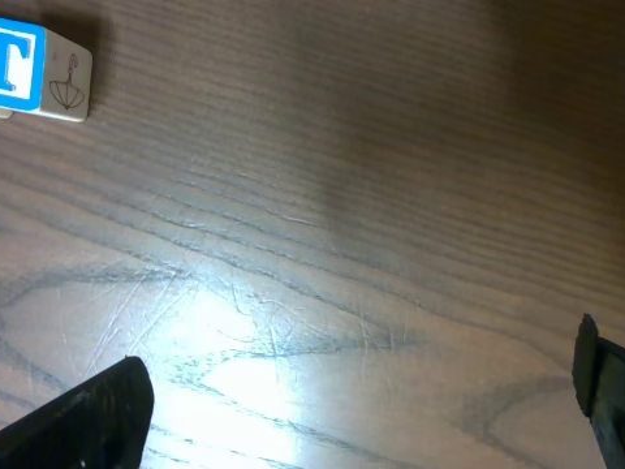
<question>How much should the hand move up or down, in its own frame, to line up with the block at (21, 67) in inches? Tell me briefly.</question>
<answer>2.5 inches up in the wrist view.</answer>
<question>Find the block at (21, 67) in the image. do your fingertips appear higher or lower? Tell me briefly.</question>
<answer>In the image, the fingertips appear lower than the block at (21, 67).</answer>
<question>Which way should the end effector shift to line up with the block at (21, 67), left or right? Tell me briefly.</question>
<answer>Should be left.</answer>
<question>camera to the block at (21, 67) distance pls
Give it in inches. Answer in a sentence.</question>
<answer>I'd say 5.8 inches.</answer>
